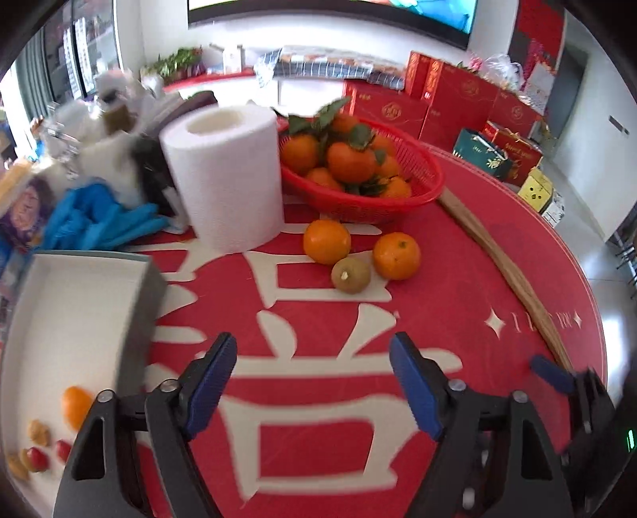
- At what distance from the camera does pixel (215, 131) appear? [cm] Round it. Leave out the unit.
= 15
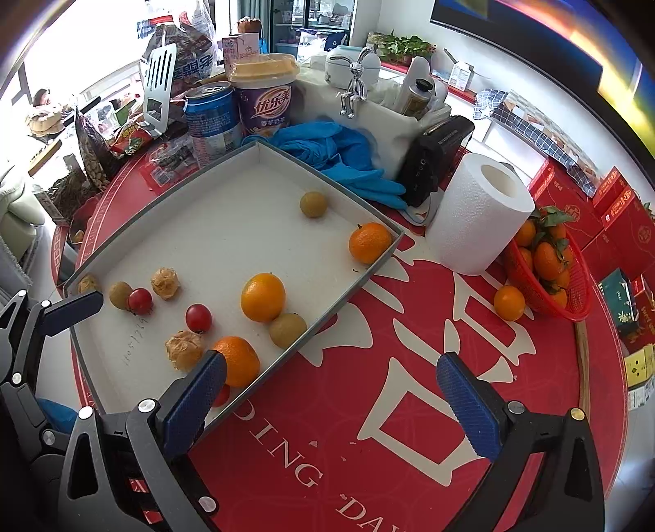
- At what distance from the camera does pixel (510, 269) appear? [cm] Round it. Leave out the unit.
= 21
